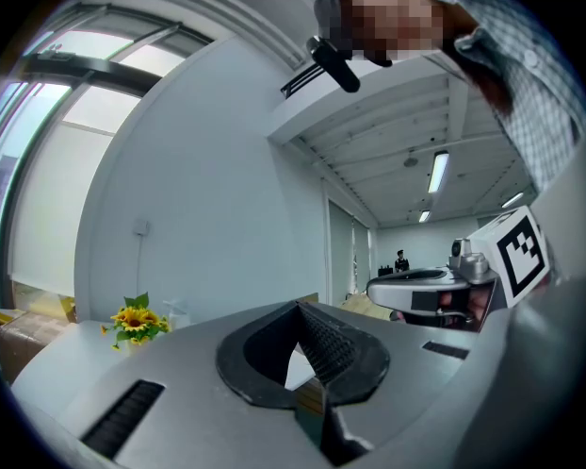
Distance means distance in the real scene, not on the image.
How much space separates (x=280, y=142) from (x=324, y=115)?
1.787ft

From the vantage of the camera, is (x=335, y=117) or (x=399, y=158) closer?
(x=335, y=117)

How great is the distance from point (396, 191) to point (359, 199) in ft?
2.743

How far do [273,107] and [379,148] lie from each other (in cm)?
149.3

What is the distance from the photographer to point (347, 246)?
303.1cm

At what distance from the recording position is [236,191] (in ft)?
3.352

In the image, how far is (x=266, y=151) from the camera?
4.234ft

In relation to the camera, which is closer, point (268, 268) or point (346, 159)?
point (268, 268)

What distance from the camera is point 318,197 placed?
6.375ft

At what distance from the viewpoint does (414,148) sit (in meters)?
1.448

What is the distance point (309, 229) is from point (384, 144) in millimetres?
1546

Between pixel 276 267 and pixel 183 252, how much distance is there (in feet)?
2.477

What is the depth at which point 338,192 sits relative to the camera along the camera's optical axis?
2.494 m

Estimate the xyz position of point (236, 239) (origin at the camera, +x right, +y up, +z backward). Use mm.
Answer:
(-413, -34, -989)

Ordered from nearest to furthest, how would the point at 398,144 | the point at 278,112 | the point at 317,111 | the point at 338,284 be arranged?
the point at 317,111 → the point at 278,112 → the point at 398,144 → the point at 338,284

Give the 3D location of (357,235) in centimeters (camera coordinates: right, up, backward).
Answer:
(176.0, -2.5, -368.4)

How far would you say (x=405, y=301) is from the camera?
0.109 metres

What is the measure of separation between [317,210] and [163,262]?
1.696 meters

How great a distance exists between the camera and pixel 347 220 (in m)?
3.155

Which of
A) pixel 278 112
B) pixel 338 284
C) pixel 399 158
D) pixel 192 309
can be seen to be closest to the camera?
pixel 192 309

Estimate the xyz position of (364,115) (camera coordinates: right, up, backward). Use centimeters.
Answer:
(78.3, 130.9, -119.7)

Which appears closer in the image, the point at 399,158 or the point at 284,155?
the point at 284,155

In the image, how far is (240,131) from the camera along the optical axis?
1078 mm
